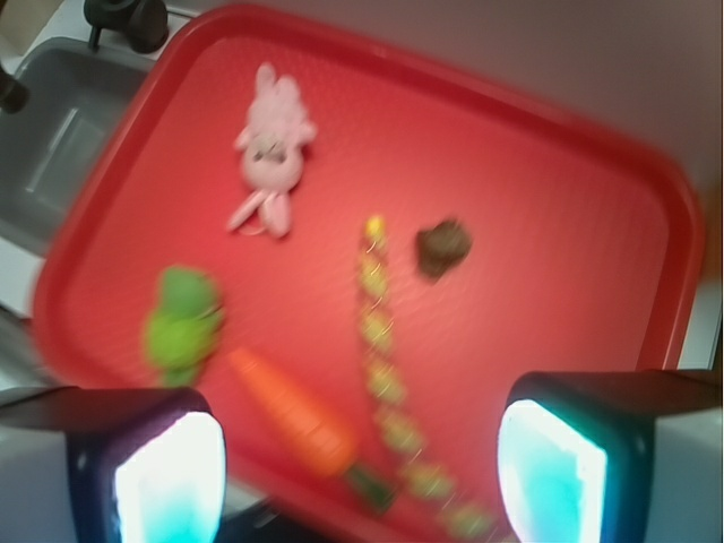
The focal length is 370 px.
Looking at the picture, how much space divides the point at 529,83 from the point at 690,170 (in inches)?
5.45

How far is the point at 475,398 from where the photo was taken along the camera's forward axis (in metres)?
0.240

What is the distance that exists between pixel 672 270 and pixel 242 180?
31.3 centimetres

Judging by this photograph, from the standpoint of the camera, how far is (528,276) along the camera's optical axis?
251 millimetres

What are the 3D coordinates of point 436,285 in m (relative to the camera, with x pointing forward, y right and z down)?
(0.254, 0.063, 0.006)

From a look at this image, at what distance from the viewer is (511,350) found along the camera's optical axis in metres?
0.244

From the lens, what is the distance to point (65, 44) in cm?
30.6

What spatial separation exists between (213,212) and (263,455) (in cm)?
17.2

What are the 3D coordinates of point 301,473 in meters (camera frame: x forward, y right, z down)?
(0.234, -0.027, 0.125)

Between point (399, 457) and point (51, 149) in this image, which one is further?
point (51, 149)

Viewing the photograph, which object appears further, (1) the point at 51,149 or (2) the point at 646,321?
(1) the point at 51,149

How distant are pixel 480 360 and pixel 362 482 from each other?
0.356 feet

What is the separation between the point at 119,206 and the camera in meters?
0.275

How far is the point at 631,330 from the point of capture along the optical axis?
242mm

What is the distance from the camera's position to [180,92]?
28.6cm

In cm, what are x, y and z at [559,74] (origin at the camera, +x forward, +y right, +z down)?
(27.0, 16.5, -15.5)

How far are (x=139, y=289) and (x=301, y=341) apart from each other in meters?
0.124

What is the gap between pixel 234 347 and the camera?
25.4cm

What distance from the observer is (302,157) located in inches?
10.74

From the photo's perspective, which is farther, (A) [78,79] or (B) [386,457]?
(A) [78,79]

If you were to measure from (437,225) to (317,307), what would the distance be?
100 mm
